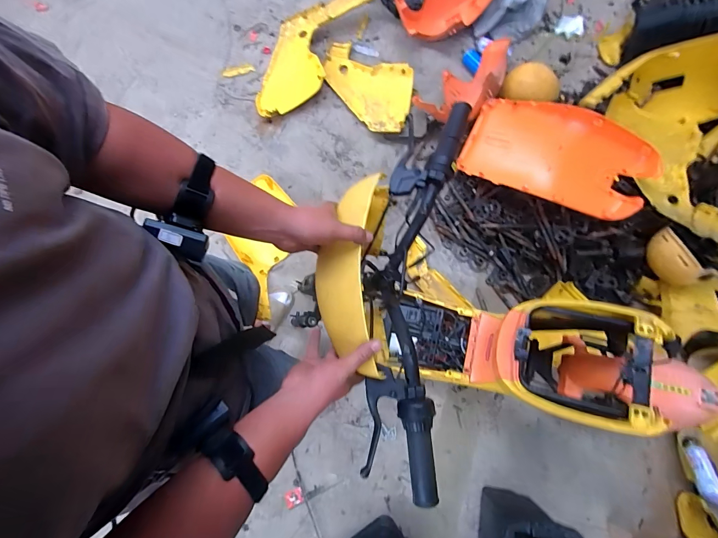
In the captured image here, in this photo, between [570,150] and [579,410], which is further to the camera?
[570,150]

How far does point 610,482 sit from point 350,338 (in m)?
1.26

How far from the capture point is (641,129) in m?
1.32

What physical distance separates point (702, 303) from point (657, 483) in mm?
622

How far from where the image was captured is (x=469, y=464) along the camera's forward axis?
4.023ft

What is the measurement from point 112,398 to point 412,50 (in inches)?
72.43

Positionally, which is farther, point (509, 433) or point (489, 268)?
point (489, 268)

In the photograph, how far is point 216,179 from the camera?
1.318ft

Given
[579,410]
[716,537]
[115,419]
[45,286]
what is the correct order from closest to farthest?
[45,286] < [115,419] < [579,410] < [716,537]

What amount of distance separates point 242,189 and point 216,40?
1622mm

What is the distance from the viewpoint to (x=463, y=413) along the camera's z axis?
1.27 meters

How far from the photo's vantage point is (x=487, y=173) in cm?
127.4

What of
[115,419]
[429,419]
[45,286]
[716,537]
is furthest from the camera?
[716,537]

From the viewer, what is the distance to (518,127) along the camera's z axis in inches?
50.70

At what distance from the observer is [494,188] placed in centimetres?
136.5

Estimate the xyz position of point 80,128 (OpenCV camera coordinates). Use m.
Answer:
(-0.256, -0.129, 0.315)

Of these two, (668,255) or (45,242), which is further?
(668,255)

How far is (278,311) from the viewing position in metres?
1.33

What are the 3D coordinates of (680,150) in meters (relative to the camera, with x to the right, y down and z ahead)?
(1.189, -0.439, 1.266)

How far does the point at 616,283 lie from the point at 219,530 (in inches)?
58.81

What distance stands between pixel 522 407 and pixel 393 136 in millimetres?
1170

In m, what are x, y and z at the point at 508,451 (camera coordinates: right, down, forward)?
(0.528, 0.645, 1.209)

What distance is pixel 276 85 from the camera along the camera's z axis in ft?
5.06
